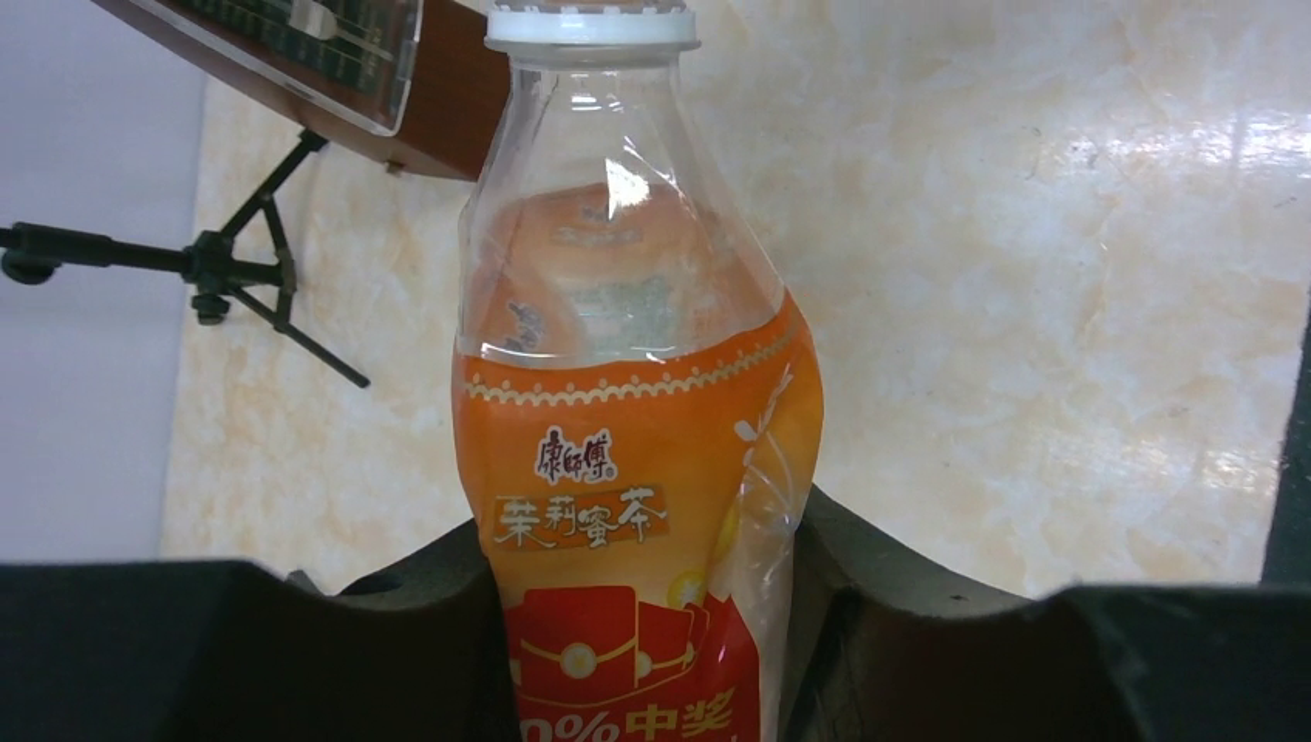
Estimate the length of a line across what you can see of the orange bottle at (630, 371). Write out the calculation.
True span ≈ 5.1 cm
Edges: (453, 371), (818, 371)
Apparent span = 818 - 453 = 365 px
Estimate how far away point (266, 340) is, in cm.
50.1
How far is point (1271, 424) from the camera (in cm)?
23.6
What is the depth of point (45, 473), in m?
0.492
